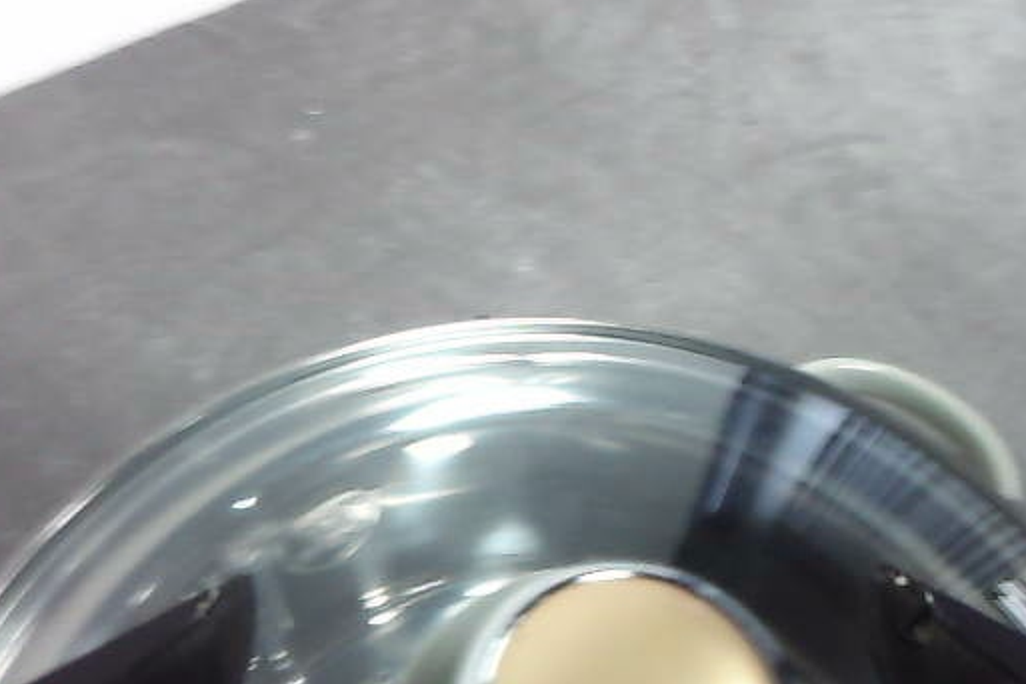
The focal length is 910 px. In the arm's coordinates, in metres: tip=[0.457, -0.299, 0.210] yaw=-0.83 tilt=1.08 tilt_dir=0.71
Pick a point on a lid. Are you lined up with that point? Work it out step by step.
Lid: pixel (411, 475)
Where the gripper would land if lowered straight down: (564, 600)
Gap right in the image ≈ -0.034 m
Gap up in the image ≈ 0.068 m
Image right, in the arm's axes = (cos(yaw), sin(yaw)) = (cos(-0.83), sin(-0.83)) = (0.675, -0.738)
Image up, in the arm's axes = (-sin(yaw), cos(yaw)) = (0.738, 0.675)
Move = gap right × image right + gap up × image up = -0.034 × (0.675, -0.738) + 0.068 × (0.738, 0.675) = (0.027, 0.071) m
Target = tip + move = (0.457, -0.299) + (0.027, 0.071) = (0.484, -0.228) m
Distance to move = √(0.027² + 0.071²) = 0.076 m
Lined up (within 0.02 m)? 0.076 ≥ 0.02, so no
